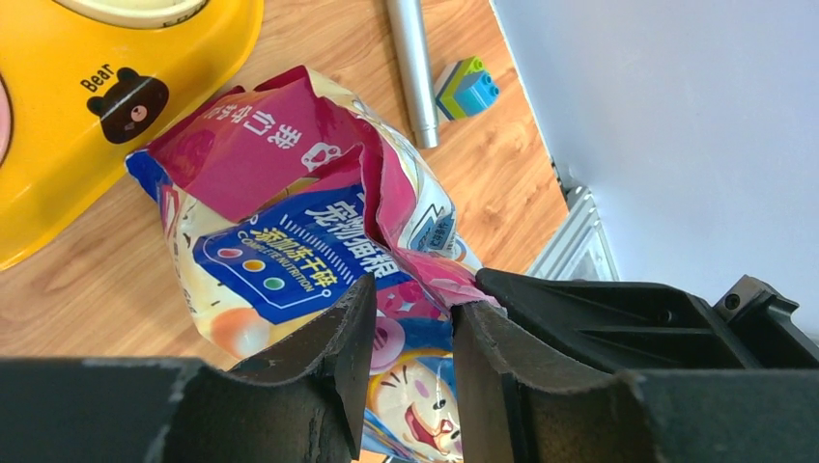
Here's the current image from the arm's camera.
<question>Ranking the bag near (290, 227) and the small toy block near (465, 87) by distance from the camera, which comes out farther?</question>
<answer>the small toy block</answer>
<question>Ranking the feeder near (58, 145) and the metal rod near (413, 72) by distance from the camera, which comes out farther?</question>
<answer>the metal rod</answer>
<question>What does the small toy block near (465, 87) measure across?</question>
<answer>65 mm</answer>
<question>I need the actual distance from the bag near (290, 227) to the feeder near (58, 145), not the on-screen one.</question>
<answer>161 mm</answer>
